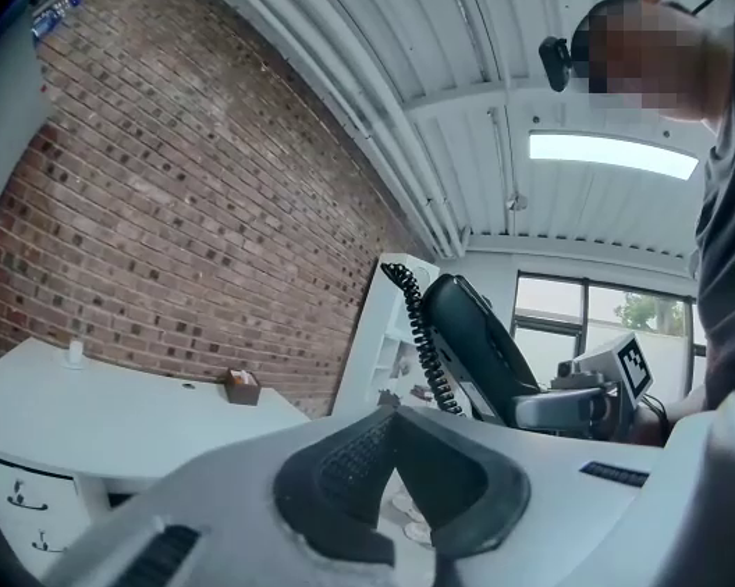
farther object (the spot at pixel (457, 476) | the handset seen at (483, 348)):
The handset seen at (483, 348).
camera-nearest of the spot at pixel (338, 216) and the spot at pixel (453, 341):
The spot at pixel (453, 341).
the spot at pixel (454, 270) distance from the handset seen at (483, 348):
2.8 m.
